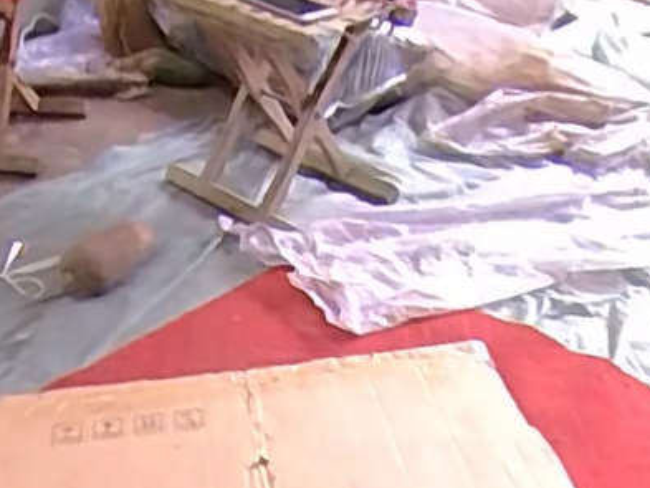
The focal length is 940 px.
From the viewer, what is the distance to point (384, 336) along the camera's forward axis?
1261mm

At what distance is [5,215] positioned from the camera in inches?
62.69

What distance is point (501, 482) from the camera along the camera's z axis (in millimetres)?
1010

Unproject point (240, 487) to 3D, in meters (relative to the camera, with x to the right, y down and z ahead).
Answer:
(-0.091, 0.263, 1.019)

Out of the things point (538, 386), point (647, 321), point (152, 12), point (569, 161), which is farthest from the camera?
point (152, 12)

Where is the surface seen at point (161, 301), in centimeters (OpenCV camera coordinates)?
(-23.3, 8.3, 133.7)

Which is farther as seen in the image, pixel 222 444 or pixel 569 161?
pixel 569 161

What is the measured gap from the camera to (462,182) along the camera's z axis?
66.20 inches

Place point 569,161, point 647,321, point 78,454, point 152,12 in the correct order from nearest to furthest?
1. point 78,454
2. point 647,321
3. point 569,161
4. point 152,12

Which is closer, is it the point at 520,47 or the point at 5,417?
the point at 5,417

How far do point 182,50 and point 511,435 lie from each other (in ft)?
4.38

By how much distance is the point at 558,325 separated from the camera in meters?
1.28

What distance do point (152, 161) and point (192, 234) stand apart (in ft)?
0.99

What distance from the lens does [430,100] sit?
1890mm

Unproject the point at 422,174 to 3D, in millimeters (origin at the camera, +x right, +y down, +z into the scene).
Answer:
(174, -124, 1701)

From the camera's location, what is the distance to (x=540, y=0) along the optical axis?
2212 mm

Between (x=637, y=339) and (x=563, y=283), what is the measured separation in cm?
16.3

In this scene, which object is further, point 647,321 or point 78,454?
point 647,321

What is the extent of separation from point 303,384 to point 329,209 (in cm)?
41.9

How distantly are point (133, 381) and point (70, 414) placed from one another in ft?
0.28

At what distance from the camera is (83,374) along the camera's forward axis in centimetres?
118.0

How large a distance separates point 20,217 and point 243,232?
1.389ft

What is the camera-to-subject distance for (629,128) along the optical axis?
1.75 m
